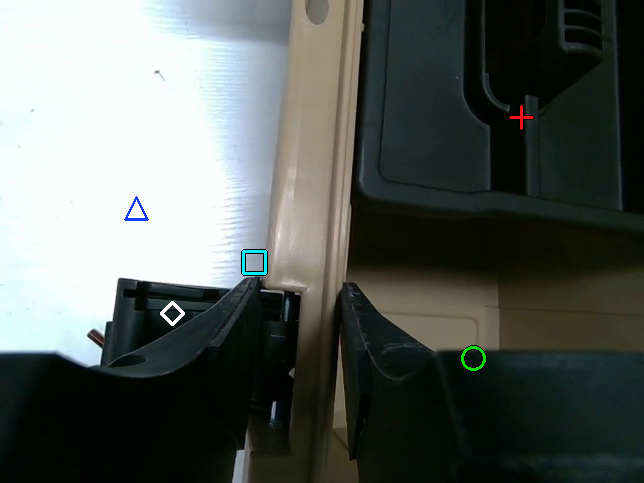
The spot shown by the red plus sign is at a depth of 171 millimeters.
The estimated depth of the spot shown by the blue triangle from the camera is 279 millimeters.
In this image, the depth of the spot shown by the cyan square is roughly 297 millimeters.
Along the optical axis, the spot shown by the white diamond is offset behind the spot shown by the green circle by 114 millimeters.
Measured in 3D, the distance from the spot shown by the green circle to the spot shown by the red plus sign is 170 millimeters.
